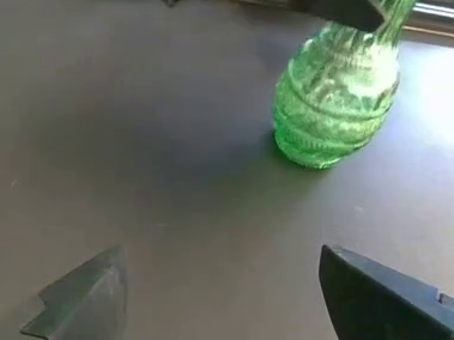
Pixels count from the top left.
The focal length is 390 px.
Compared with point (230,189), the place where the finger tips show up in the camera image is lower.
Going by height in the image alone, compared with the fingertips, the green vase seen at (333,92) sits higher.
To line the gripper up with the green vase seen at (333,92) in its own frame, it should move 7 centimeters to the right and 3 centimeters up.
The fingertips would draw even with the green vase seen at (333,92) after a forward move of 14 centimeters.
